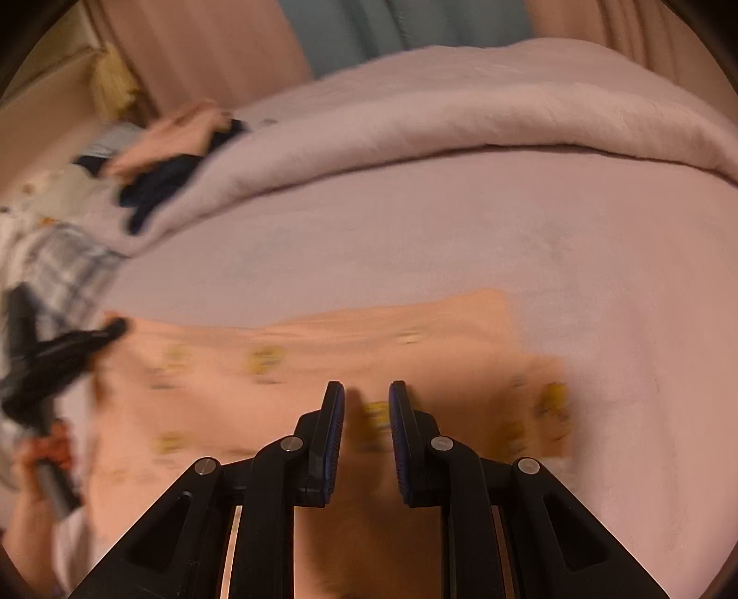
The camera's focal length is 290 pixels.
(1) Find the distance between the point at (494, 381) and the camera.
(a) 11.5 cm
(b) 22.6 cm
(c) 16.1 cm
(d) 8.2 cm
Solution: a
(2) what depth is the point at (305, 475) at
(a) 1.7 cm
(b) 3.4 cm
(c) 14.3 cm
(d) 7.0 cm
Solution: d
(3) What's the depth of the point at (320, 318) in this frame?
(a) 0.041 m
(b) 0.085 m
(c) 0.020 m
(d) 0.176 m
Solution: d
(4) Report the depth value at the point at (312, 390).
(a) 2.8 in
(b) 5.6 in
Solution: b
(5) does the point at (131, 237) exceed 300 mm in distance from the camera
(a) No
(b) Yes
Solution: b
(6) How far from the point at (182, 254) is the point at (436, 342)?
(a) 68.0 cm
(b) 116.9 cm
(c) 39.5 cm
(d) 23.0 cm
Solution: c
